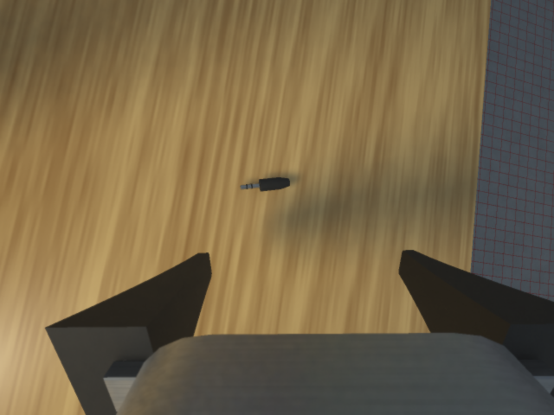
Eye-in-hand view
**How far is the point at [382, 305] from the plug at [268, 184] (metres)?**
Roughly 0.128 m.

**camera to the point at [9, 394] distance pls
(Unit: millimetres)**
The depth is 148 mm.

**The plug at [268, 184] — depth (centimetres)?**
Approximately 17.6 cm.

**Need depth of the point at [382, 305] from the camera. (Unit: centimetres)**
The point at [382, 305] sits about 19.5 cm away.

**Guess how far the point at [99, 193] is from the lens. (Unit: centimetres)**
The camera is 16.4 cm from the point at [99, 193].

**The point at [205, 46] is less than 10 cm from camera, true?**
No.

